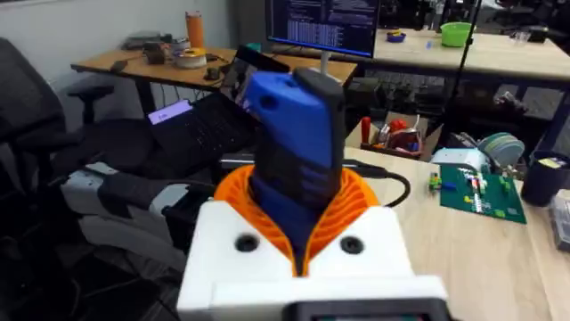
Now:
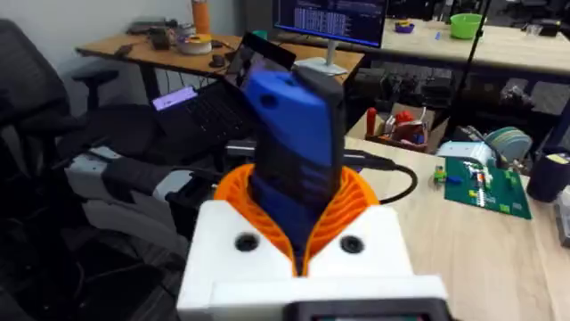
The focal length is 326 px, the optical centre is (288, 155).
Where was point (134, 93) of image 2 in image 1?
[129, 107]
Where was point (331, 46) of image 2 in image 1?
[324, 57]
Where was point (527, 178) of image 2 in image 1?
[521, 183]
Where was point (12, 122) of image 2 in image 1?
[7, 139]
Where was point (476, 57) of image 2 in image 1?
[467, 64]
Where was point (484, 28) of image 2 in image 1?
[474, 35]
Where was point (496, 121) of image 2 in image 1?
[489, 127]
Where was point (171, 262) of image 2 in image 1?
[168, 276]
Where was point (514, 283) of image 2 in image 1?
[511, 287]
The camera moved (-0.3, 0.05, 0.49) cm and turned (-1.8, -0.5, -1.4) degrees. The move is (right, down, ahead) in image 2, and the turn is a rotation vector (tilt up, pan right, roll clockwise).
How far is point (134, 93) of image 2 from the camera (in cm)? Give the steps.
Match in image 1: (129, 107)
Lens distortion: small
Without the rotation = (129, 107) rotated by (1.8, 0.5, 1.4) degrees = (133, 93)
Disparity in x = 133 - 134 = -1 px, too small to triangulate
Depth ≈ 238.5 cm
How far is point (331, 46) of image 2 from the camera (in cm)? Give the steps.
Match in image 1: (324, 57)
Lens distortion: small
Without the rotation = (324, 57) rotated by (1.8, 0.5, 1.4) degrees = (330, 47)
Disparity in x = 330 - 331 = -1 px, too small to triangulate
Depth ≈ 156.2 cm
